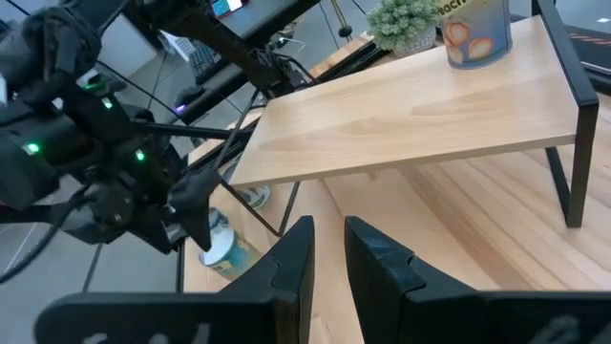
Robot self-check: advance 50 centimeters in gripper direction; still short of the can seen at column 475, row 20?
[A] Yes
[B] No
B

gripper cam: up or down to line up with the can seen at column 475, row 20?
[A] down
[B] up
B

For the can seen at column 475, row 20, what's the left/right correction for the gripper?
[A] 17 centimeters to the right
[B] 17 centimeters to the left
A

